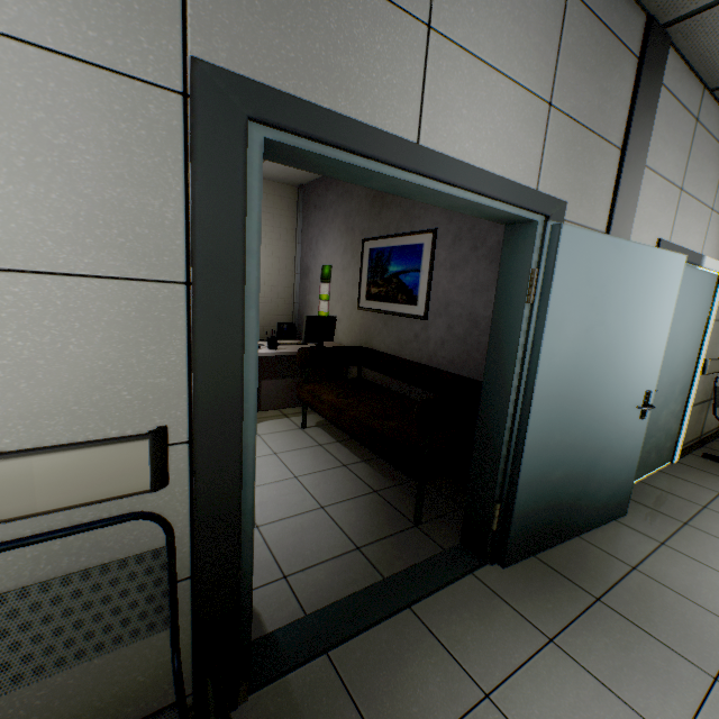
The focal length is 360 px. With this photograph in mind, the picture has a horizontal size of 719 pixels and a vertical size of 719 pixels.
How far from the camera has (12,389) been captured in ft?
2.89

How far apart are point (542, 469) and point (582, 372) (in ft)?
2.09

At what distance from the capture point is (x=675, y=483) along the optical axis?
11.7 ft

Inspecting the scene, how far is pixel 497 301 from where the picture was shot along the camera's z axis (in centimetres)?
210

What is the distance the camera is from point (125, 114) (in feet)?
2.93

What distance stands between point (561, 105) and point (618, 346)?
146 cm

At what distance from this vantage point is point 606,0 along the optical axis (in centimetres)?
184

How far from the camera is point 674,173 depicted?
8.77 ft

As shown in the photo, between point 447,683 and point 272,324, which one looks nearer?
point 447,683

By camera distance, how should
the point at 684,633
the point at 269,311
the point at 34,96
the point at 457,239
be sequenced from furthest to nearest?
the point at 269,311 > the point at 457,239 > the point at 684,633 > the point at 34,96

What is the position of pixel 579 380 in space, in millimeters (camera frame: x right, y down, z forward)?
(1339, 127, 2191)

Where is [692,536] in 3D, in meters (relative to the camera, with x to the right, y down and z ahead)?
(2.53, 1.34, 2.73)

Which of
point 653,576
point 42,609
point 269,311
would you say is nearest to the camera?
point 42,609

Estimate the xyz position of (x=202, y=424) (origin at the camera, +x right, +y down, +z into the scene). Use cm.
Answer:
(-49, 20, 112)

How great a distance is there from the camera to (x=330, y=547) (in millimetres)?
2318

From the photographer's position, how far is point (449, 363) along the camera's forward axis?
3.46 metres

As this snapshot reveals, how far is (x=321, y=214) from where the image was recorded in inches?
216

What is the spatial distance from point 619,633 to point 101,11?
3130 millimetres

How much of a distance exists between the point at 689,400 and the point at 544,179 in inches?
143

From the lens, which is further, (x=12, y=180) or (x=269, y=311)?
(x=269, y=311)

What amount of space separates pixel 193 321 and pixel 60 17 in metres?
0.72

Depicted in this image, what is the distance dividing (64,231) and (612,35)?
8.95ft

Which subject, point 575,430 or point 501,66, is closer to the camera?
point 501,66
